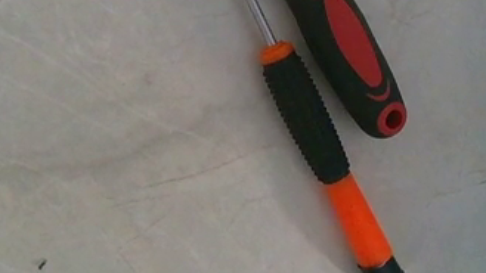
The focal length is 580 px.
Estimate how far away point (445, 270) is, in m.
0.207
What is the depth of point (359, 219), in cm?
18.4
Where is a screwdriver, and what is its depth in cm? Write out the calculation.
Location: (302, 106)
Opposite edges: (279, 108), (317, 89)
Apparent size = sqrt((317 - 279)**2 + (108 - 89)**2) = 42 px
True size ~ 1.3 cm
Distance from the camera = focal length * true size / apparent size = 580 * 1.3 / 42 = 18.0 cm
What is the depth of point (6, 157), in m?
0.163
